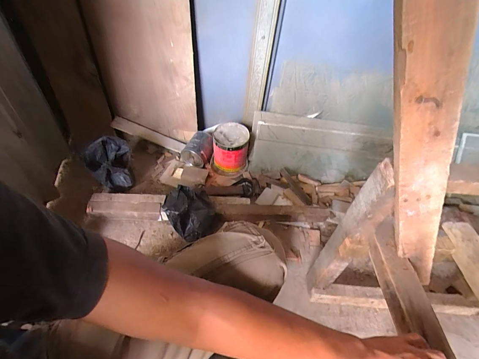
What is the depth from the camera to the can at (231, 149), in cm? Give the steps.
Edge pixels: (231, 122), (231, 176)
Actual size across the line of sight: about 23.5 cm
Size in pixels = 176 - 122 = 54 px
Focal length: about 260 px
Depth = focal length * actual size / size in pixels = 260 * 23.5 / 54 = 113.1 cm
